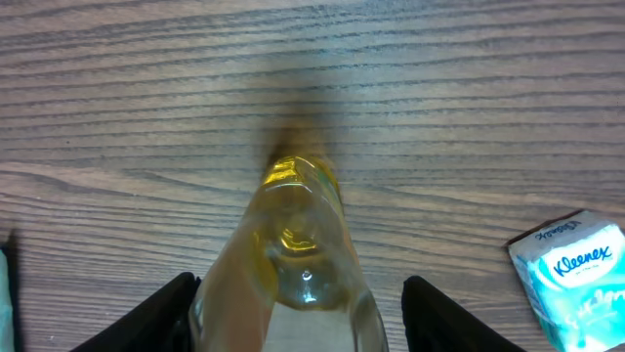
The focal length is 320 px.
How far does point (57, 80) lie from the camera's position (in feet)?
0.571

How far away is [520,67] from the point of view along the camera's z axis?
6.80 inches

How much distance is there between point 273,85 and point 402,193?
3.83 inches

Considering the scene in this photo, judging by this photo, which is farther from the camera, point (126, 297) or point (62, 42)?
point (126, 297)

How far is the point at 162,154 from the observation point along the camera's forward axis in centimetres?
18.3

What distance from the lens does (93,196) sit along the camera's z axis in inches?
7.42

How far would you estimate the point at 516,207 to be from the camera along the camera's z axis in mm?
190

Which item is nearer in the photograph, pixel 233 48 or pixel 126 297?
pixel 233 48

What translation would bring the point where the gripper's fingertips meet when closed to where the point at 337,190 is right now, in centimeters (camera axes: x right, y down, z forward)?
(1.7, -2.5, 9.3)

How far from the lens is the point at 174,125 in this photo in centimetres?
17.9

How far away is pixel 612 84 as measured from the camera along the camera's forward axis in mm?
175

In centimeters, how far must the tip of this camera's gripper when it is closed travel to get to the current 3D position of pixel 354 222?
10.1

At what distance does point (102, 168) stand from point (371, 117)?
0.160 m

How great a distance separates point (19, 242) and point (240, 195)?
0.471 ft

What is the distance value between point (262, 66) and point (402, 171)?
3.93 inches

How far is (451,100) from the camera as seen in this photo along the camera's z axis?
6.95 inches

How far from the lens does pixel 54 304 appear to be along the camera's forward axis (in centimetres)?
20.5

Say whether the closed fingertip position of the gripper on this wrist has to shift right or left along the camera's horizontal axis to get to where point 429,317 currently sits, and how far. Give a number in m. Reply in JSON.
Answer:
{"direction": "right", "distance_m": 0.029}

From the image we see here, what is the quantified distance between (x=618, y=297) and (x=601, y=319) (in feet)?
0.050

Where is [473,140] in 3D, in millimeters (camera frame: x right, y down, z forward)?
(95, -20, 181)

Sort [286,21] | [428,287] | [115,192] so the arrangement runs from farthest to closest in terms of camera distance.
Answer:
[115,192]
[286,21]
[428,287]

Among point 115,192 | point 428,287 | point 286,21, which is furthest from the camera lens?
point 115,192

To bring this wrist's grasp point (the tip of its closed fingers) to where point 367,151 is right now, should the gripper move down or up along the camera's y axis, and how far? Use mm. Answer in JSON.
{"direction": "up", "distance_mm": 48}

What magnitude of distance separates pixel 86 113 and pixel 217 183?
3.27 inches

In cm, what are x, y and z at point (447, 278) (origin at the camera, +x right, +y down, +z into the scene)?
(8.8, 6.6, 20.0)

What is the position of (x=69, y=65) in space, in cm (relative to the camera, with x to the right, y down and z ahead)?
(-13.2, -6.0, 17.2)
